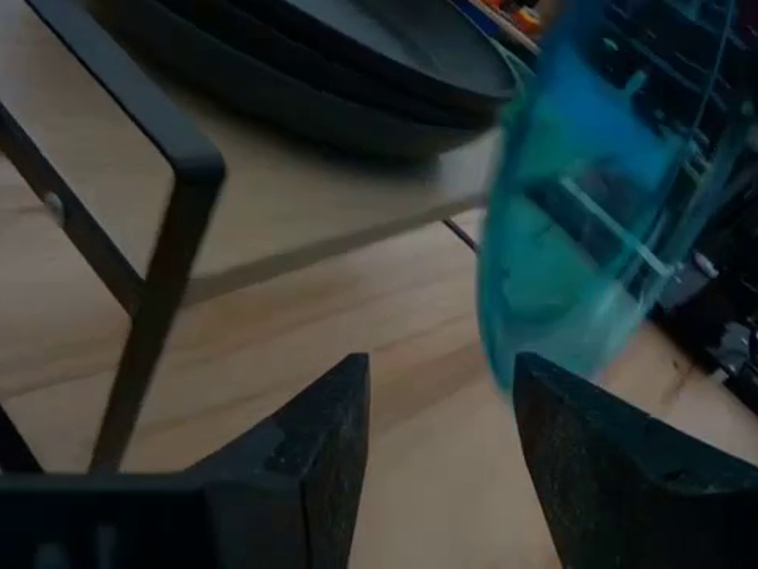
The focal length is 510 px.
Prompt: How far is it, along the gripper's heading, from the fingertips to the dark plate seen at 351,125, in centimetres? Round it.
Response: about 8 centimetres

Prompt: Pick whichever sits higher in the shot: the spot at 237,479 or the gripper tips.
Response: the gripper tips

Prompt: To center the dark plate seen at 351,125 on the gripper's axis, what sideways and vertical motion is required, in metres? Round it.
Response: left: 0.03 metres, then up: 0.05 metres

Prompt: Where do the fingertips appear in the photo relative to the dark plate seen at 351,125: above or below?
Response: below

